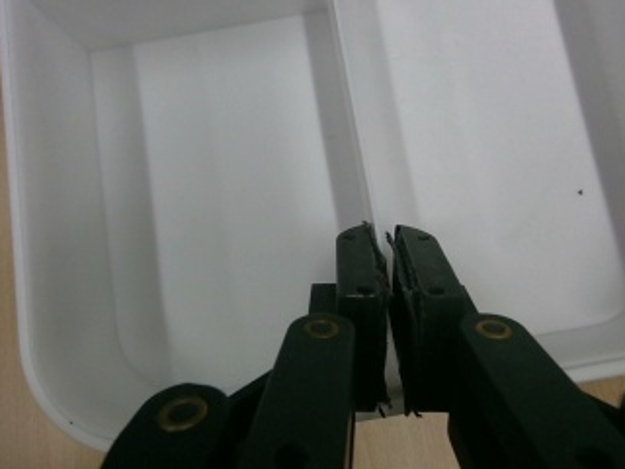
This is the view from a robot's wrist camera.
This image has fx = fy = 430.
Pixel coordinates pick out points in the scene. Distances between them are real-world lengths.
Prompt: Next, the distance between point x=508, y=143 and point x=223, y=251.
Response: Around 14.2 centimeters

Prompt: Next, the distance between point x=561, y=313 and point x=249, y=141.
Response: Around 16.8 centimeters

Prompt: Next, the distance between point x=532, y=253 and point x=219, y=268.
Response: Around 15.0 centimeters

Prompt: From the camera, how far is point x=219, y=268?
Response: Around 20.1 centimeters

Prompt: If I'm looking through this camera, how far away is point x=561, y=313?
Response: Around 18.9 centimeters

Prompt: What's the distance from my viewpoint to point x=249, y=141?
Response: Around 20.4 centimeters

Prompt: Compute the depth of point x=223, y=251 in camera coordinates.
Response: Around 20.0 centimeters

